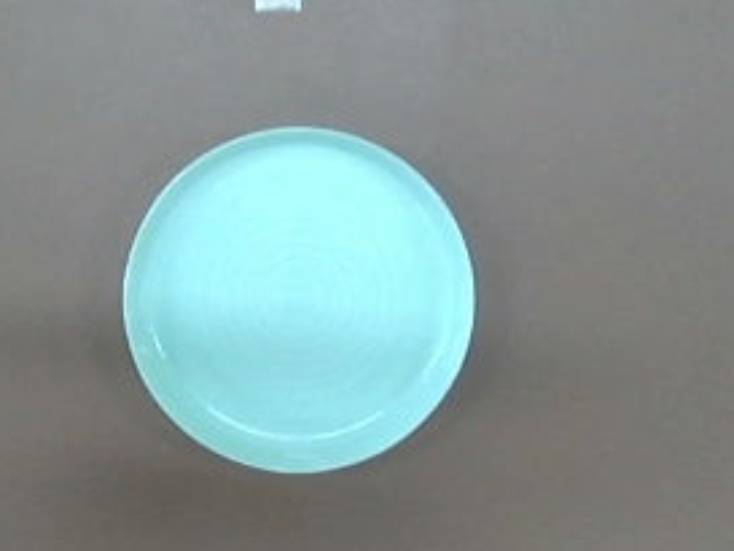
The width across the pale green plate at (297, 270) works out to 0.185 m.
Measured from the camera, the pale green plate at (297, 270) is 0.561 m away.
